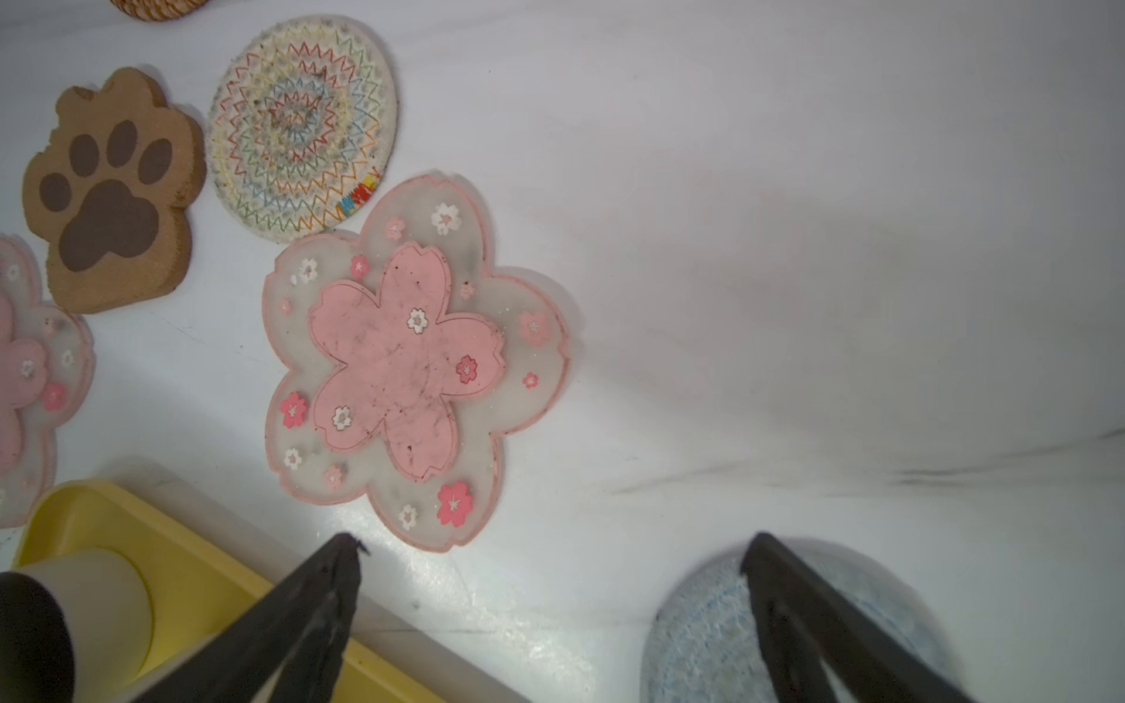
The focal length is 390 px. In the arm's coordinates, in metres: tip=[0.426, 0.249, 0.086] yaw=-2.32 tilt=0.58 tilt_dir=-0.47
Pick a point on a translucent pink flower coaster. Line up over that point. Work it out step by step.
Translucent pink flower coaster: pixel (414, 359)
Spot straight below the gripper: (573, 477)
Offset right in the image ~ -0.072 m
Offset up in the image ~ 0.046 m
Image right, in the arm's axes = (cos(yaw), sin(yaw)) = (cos(-2.32), sin(-2.32)) = (-0.681, -0.732)
Image up, in the arm's axes = (-sin(yaw), cos(yaw)) = (0.732, -0.681)
Move = offset right * image right + offset up * image up = -0.072 * (-0.681, -0.732) + 0.046 * (0.732, -0.681) = (0.083, 0.021) m
New position = tip + move = (0.426, 0.249) + (0.083, 0.021) = (0.509, 0.270) m
Distance to move = sqrt(0.083**2 + 0.021**2) = 0.086 m
Lined up already (within 0.02 m)? 0.086 >= 0.02, so no
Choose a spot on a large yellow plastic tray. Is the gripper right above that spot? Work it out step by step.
Large yellow plastic tray: pixel (194, 572)
Spot straight below the gripper: (573, 477)
Offset right in the image ~ -0.188 m
Offset up in the image ~ -0.051 m
Image right, in the arm's axes = (cos(yaw), sin(yaw)) = (cos(-2.32), sin(-2.32)) = (-0.681, -0.732)
Image up, in the arm's axes = (-sin(yaw), cos(yaw)) = (0.732, -0.681)
Move = offset right * image right + offset up * image up = -0.188 * (-0.681, -0.732) + (-0.051) * (0.732, -0.681) = (0.091, 0.172) m
New position = tip + move = (0.426, 0.249) + (0.091, 0.172) = (0.517, 0.421) m
Distance to move = sqrt(0.091**2 + 0.172**2) = 0.195 m
Lined up (within 0.02 m)? 0.195 >= 0.02, so no
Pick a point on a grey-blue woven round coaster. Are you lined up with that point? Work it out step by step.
Grey-blue woven round coaster: pixel (700, 638)
Spot straight below the gripper: (573, 477)
Offset right in the image ~ 0.050 m
Offset up in the image ~ -0.056 m
Image right, in the arm's axes = (cos(yaw), sin(yaw)) = (cos(-2.32), sin(-2.32)) = (-0.681, -0.732)
Image up, in the arm's axes = (-sin(yaw), cos(yaw)) = (0.732, -0.681)
Move = offset right * image right + offset up * image up = 0.050 * (-0.681, -0.732) + (-0.056) * (0.732, -0.681) = (-0.075, 0.002) m
New position = tip + move = (0.426, 0.249) + (-0.075, 0.002) = (0.351, 0.251) m
Distance to move = sqrt((-0.075)**2 + 0.002**2) = 0.075 m
Lined up (within 0.02 m)? 0.075 >= 0.02, so no
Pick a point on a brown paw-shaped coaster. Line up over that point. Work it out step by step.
Brown paw-shaped coaster: pixel (115, 194)
Spot straight below the gripper: (573, 477)
Offset right in the image ~ -0.247 m
Offset up in the image ~ 0.132 m
Image right, in the arm's axes = (cos(yaw), sin(yaw)) = (cos(-2.32), sin(-2.32)) = (-0.681, -0.732)
Image up, in the arm's axes = (-sin(yaw), cos(yaw)) = (0.732, -0.681)
Move = offset right * image right + offset up * image up = -0.247 * (-0.681, -0.732) + 0.132 * (0.732, -0.681) = (0.265, 0.091) m
New position = tip + move = (0.426, 0.249) + (0.265, 0.091) = (0.691, 0.340) m
Distance to move = sqrt(0.265**2 + 0.091**2) = 0.280 m
Lined up already (within 0.02 m)? 0.280 >= 0.02, so no
